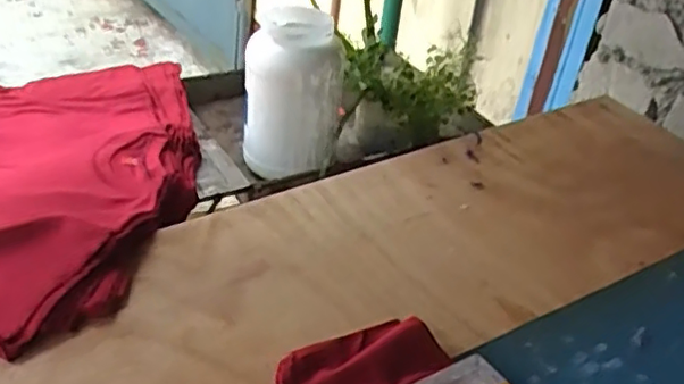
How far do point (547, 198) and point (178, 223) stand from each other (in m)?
0.516

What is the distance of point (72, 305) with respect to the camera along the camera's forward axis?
29.32 inches

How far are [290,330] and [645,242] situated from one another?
501 mm

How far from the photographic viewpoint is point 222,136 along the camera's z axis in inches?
49.04

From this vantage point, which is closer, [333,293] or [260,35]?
[333,293]

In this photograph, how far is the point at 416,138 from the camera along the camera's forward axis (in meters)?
1.200

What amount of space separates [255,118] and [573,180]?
488 mm

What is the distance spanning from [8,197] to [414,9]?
4.980 ft

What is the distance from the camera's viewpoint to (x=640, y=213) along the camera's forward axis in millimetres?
1002

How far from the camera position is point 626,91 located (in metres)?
1.400

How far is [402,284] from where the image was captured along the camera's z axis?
2.797 feet

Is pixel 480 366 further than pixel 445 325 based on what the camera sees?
No

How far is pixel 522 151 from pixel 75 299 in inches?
27.35

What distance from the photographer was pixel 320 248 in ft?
2.885

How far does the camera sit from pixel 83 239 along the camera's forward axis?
78.7cm

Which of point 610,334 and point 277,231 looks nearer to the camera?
point 610,334

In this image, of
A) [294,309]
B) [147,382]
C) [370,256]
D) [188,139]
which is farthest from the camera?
[188,139]

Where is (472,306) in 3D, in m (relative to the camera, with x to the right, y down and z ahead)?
(0.150, 0.132, 0.830)

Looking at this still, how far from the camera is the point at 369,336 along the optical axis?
29.65 inches

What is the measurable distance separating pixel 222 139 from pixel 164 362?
0.593 meters

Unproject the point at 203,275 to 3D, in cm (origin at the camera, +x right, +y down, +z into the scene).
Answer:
(-16.2, 9.8, 82.5)

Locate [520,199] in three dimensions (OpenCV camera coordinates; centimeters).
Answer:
(25.2, 1.0, 101.6)

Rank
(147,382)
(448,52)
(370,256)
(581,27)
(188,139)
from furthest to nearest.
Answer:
(581,27)
(448,52)
(188,139)
(370,256)
(147,382)
